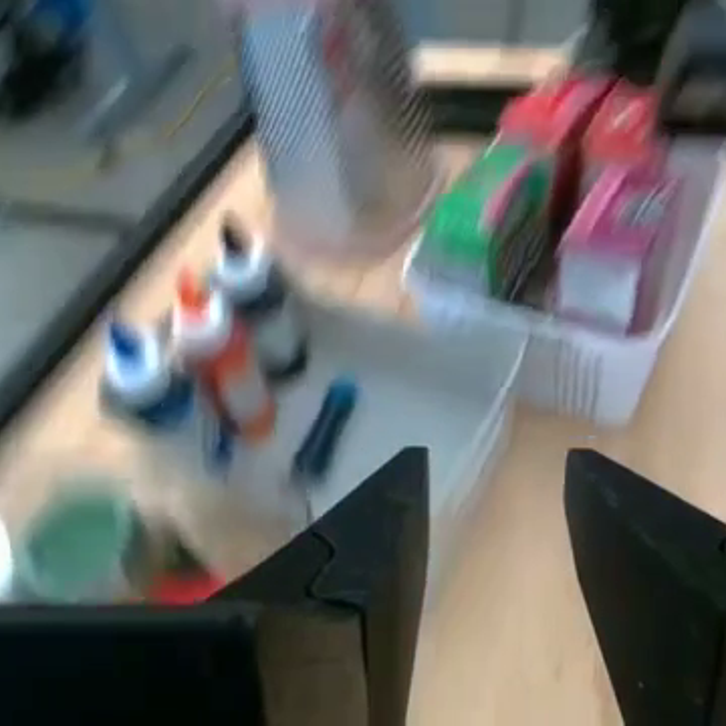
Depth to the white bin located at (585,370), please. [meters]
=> 0.337 meters
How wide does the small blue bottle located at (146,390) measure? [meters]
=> 0.048 meters
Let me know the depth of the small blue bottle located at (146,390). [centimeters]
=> 32.3 centimeters
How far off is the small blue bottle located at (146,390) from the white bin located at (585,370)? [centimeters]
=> 22.2 centimeters
